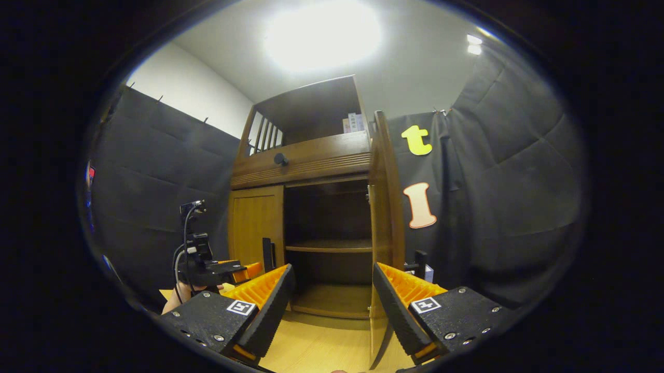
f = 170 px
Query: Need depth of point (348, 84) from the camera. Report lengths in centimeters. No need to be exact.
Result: It's about 64 cm away.
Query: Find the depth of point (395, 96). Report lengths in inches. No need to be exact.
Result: About 57 in.
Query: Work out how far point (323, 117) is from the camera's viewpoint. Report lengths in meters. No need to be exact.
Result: Around 0.90 m.
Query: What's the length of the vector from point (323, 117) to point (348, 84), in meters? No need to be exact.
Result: They're about 0.30 m apart.
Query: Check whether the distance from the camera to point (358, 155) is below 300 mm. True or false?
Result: false
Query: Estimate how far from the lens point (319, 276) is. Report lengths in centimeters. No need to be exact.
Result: Roughly 76 cm from the viewpoint.
